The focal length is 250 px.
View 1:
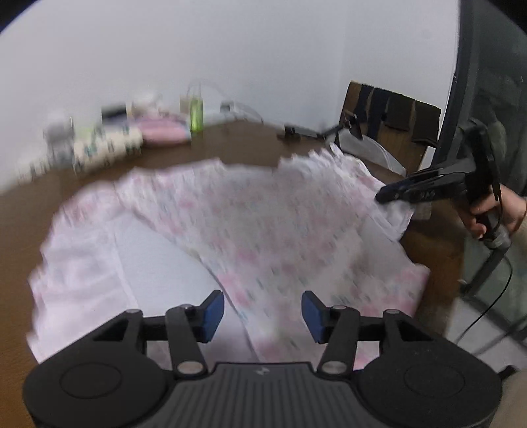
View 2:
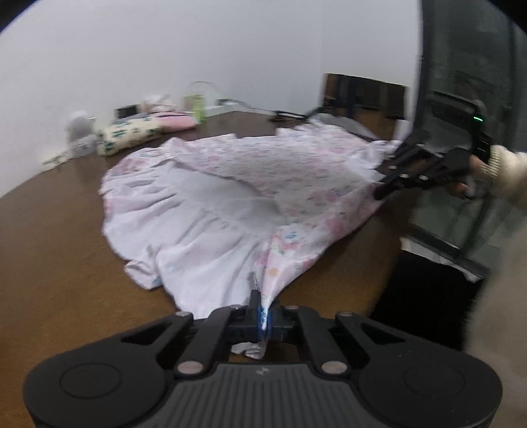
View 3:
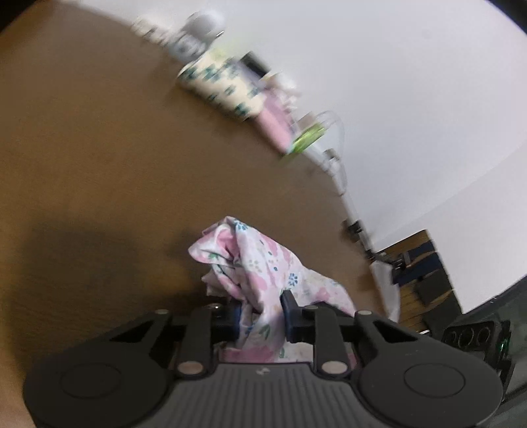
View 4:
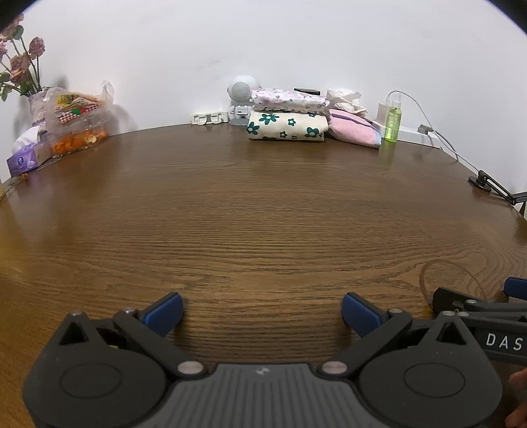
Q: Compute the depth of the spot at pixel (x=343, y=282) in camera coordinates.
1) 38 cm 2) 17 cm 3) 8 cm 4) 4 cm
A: 2
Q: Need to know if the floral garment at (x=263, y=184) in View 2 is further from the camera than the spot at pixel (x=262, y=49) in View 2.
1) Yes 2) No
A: 2
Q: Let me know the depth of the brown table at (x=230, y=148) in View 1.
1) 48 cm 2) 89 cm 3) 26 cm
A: 1
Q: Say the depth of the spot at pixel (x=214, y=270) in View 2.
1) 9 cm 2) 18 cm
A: 2
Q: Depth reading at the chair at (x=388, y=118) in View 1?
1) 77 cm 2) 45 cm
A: 1
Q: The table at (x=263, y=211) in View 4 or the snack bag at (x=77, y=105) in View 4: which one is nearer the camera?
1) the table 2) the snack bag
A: 1
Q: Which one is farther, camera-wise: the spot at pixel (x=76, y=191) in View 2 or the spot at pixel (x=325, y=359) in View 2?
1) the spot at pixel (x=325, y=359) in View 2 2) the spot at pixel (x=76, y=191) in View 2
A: 2
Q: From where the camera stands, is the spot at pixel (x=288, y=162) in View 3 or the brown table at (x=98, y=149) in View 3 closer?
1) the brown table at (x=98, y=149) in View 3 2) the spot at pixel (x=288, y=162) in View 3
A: 1
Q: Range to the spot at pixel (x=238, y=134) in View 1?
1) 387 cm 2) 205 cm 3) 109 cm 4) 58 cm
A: 4
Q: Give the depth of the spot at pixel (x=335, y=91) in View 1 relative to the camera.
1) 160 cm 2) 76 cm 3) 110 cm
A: 3
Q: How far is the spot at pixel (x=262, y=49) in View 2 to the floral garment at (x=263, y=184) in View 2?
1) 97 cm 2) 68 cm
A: 1
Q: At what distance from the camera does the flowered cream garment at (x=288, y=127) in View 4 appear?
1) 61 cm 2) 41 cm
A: 2
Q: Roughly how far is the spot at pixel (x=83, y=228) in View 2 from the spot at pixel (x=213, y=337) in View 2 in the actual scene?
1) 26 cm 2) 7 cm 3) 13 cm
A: 1
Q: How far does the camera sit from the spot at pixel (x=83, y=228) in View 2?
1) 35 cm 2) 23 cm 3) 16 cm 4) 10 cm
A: 2
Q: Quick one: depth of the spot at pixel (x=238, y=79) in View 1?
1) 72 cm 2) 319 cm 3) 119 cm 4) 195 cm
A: 1
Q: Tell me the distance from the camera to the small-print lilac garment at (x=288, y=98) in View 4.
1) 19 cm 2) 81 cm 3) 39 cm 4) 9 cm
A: 3
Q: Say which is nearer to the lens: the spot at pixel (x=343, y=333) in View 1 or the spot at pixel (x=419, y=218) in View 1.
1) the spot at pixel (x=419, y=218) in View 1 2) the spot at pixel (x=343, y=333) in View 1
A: 2
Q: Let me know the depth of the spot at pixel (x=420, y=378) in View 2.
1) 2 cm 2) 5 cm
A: 2
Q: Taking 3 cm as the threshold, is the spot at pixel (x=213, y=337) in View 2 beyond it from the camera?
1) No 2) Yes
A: 2
